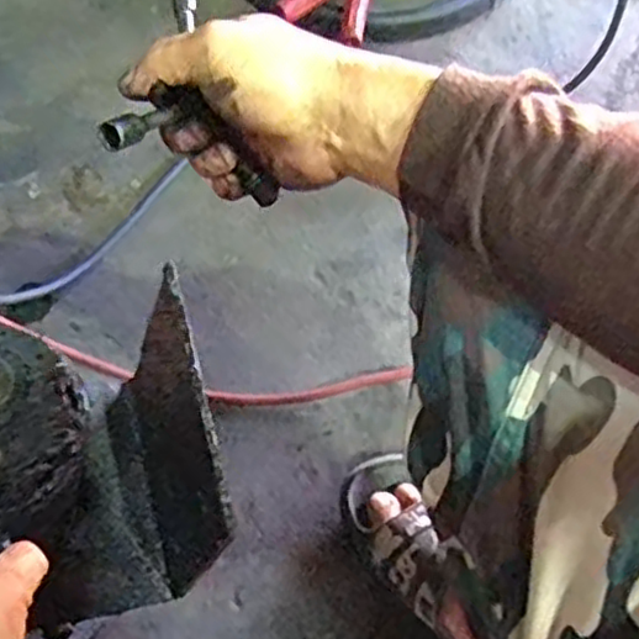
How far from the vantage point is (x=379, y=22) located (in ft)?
3.63

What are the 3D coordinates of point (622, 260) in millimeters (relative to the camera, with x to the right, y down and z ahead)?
(118, -23, 336)

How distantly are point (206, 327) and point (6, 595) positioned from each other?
53.0 centimetres

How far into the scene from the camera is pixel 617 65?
1.06 m

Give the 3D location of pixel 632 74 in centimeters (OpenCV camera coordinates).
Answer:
(38.4, -30.1, 106.6)

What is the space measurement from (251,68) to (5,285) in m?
0.61

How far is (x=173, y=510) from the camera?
567 millimetres

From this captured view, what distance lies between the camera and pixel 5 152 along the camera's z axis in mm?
960

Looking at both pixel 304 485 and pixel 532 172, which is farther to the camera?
pixel 304 485

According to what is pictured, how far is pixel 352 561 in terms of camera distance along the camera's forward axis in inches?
29.98

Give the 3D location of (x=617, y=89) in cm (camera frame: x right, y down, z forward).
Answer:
(36.2, -28.1, 105.5)

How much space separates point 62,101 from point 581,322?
2.612ft

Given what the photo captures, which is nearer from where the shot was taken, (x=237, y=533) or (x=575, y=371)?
(x=575, y=371)

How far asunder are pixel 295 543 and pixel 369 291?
0.27m

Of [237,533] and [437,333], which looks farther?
[237,533]

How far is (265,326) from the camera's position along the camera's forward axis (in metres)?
0.88

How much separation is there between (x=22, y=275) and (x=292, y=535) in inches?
16.26

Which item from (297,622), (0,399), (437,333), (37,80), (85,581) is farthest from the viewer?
(37,80)

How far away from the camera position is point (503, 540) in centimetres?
40.9

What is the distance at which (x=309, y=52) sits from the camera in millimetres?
396

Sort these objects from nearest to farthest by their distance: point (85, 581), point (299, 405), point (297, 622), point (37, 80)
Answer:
point (85, 581)
point (297, 622)
point (299, 405)
point (37, 80)

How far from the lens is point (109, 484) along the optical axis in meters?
0.56

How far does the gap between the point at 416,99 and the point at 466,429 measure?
0.538 feet
